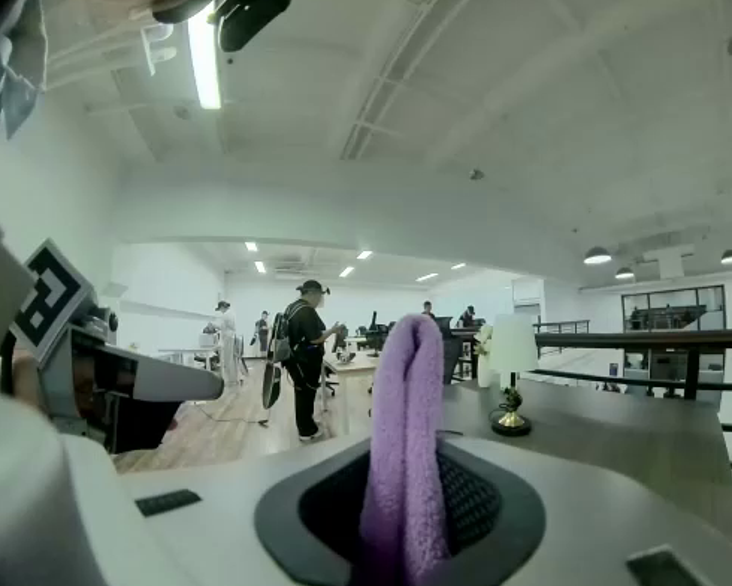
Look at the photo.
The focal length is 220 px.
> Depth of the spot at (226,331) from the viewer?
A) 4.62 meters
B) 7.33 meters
A
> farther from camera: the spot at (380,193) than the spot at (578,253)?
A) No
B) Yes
A
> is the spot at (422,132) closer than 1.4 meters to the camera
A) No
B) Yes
A
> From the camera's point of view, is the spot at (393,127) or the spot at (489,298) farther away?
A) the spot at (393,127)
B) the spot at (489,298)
B
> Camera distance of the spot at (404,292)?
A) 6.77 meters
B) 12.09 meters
A
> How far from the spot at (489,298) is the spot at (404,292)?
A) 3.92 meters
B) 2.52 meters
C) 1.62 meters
B
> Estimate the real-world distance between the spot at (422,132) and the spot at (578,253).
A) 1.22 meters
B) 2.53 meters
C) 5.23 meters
C
